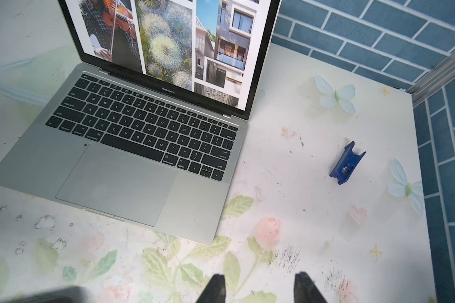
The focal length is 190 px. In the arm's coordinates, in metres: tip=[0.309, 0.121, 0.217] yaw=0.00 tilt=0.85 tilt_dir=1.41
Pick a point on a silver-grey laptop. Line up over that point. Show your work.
Silver-grey laptop: at (115, 179)
Where the gripper would land: (230, 261)
Error right in the image ≈ -0.183 m
Error up in the image ≈ 0.107 m
Image right, in the arm's axes = (cos(yaw), sin(yaw)) = (cos(0.00), sin(0.00)) = (1.000, 0.000)
Image up, in the arm's axes = (-sin(yaw), cos(yaw)) = (0.000, 1.000)
Move = error right × image right + error up × image up = -0.183 × (1.000, 0.000) + 0.107 × (0.000, 1.000) = (-0.183, 0.107) m
Target = tip + move = (0.309, 0.121) + (-0.183, 0.107) = (0.126, 0.228) m
Length of the move = √((-0.183)² + 0.107²) = 0.212 m
Lined up to begin with (within 0.02 m)? 0.212 ≥ 0.02, so no
